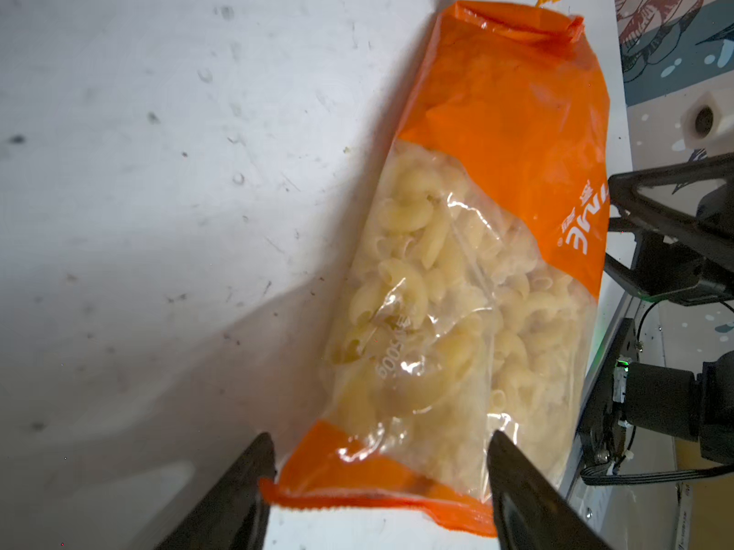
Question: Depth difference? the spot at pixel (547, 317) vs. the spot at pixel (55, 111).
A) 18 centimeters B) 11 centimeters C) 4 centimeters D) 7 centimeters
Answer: D)

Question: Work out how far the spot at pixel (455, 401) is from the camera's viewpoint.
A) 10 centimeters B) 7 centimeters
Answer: A)

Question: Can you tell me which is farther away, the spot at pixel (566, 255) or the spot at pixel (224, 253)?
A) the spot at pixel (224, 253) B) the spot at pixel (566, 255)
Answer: B)

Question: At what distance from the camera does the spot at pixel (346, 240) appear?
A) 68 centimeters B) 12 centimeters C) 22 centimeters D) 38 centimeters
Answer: B)

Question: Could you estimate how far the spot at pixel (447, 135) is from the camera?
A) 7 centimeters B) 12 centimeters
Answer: B)

